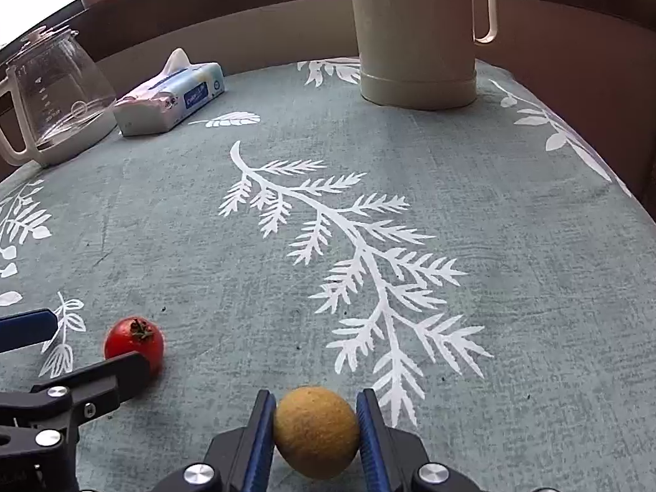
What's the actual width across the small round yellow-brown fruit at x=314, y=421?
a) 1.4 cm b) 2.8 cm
b)
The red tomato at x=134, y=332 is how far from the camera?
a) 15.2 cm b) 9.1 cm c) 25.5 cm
a)
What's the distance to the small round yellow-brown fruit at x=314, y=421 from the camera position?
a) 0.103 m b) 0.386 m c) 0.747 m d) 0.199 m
a)
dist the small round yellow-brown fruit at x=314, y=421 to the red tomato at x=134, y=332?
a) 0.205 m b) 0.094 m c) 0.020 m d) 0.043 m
b)
